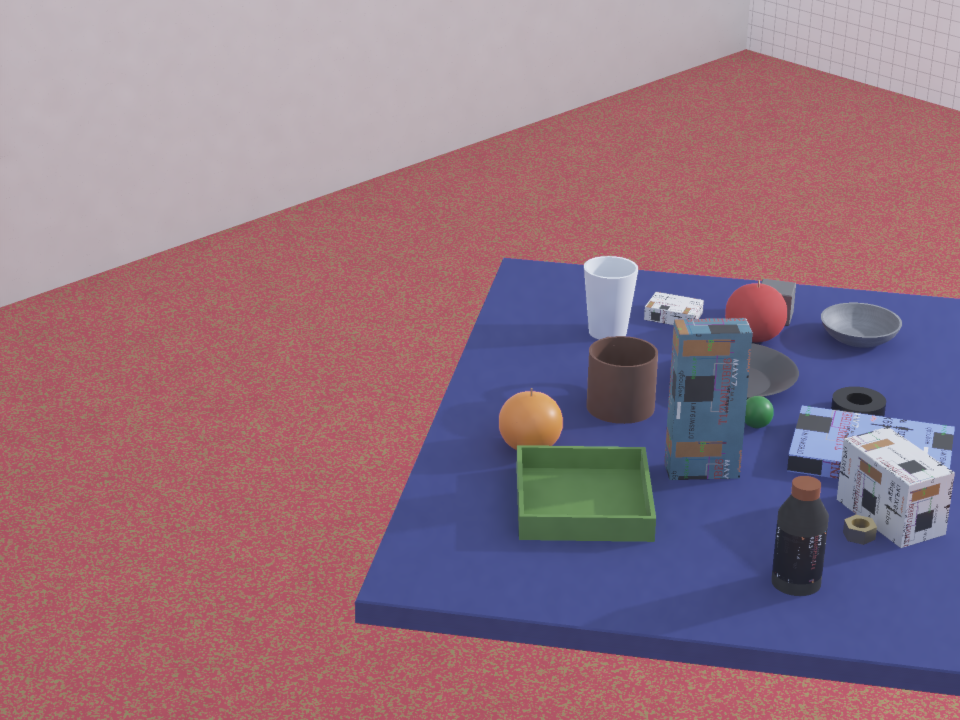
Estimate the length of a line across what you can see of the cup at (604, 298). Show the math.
Physical size ≈ 6.1 cm
Endpoints: (586, 298), (632, 298)
Size in pixels = 632 − 586 = 46 px
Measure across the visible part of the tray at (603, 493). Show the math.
Physical size ≈ 15.6 cm
Endpoints: (517, 492), (652, 494)
Size in pixels = √((652 − 517)² + (494 − 492)²) = 135 px
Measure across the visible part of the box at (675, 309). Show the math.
Physical size ≈ 7.6 cm
Endpoints: (646, 305), (701, 314)
Size in pixels = √((701 − 646)² + (314 − 305)²) = 56 px
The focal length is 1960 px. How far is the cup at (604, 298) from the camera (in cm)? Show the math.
Distance from the camera = focal length × physical size / size in pixels = 1960 × 6.1 / 46 = 259.9 cm
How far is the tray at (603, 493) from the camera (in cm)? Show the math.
Distance from the camera = focal length × physical size / size in pixels = 1960 × 15.6 / 135 = 226.5 cm
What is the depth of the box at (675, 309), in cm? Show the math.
Distance from the camera = focal length × physical size / size in pixels = 1960 × 7.6 / 56 = 266.0 cm
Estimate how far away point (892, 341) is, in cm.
263.9
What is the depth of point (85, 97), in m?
4.515
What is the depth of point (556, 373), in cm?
254.0
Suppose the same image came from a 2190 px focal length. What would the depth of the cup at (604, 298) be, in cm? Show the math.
Distance from the camera = focal length × physical size / size in pixels = 2190 × 6.1 / 46 = 290.4 cm
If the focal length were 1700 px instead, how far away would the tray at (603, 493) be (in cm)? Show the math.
Distance from the camera = focal length × physical size / size in pixels = 1700 × 15.6 / 135 = 196.4 cm
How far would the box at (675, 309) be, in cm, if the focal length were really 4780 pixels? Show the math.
Distance from the camera = focal length × physical size / size in pixels = 4780 × 7.6 / 56 = 648.7 cm
